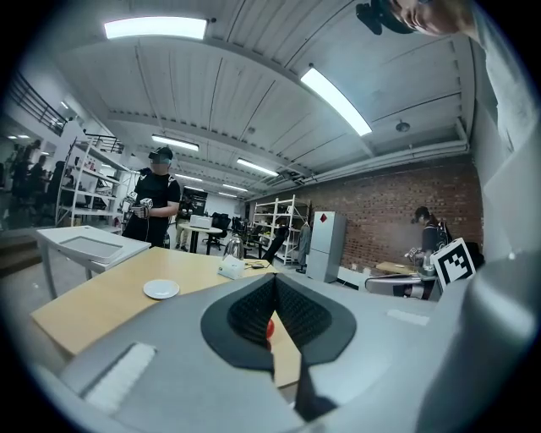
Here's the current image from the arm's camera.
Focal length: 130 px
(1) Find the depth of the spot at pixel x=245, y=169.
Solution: 4.39 m
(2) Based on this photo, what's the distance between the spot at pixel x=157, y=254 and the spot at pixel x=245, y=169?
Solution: 4.13 m
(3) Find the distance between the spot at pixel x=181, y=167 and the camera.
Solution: 4.40 m
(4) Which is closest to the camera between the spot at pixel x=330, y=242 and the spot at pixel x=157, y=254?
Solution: the spot at pixel x=157, y=254
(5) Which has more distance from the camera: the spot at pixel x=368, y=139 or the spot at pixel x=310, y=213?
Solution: the spot at pixel x=310, y=213
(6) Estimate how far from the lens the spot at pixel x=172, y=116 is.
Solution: 1.80 m
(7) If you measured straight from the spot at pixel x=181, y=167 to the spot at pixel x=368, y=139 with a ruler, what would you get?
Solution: 6.10 m
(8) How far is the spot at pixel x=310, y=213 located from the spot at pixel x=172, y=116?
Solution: 4.15 m
